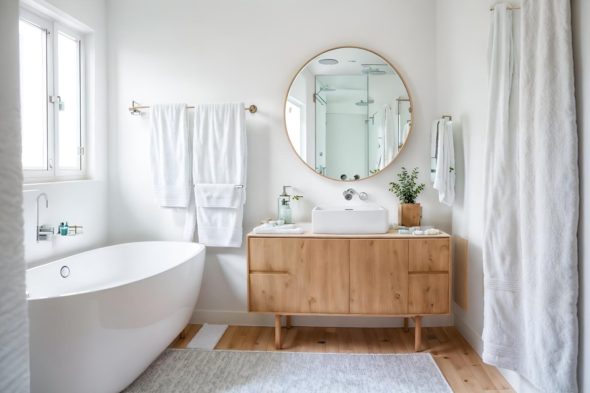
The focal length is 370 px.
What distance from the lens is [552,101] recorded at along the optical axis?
1525mm

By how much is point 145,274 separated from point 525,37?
269cm

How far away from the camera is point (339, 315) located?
238 cm

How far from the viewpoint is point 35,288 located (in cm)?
204

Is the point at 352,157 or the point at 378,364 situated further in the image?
the point at 352,157

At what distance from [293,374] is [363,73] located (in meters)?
2.05

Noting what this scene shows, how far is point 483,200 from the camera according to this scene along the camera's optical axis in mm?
1880

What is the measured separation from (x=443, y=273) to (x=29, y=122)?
9.10 feet

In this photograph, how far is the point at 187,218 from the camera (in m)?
2.80

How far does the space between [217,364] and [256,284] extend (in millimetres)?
517

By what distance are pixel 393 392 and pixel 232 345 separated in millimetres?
1075

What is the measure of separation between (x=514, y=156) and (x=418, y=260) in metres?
0.84

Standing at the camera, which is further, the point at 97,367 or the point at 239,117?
the point at 239,117

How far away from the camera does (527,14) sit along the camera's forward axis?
63.4 inches

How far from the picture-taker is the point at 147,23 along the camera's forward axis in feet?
9.41

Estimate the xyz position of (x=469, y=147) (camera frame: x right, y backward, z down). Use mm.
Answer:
(1117, -2385, -313)

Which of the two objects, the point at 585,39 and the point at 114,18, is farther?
the point at 114,18

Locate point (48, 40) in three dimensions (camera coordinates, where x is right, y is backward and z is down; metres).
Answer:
(-1.66, -2.52, -1.05)

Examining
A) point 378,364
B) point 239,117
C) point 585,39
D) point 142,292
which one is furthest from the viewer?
point 239,117

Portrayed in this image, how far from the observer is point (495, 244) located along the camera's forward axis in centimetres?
182

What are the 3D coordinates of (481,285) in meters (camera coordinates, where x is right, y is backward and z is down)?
(1.12, -2.24, 0.54)

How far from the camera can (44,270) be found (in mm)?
2107

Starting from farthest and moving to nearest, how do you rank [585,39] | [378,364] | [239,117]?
1. [239,117]
2. [378,364]
3. [585,39]
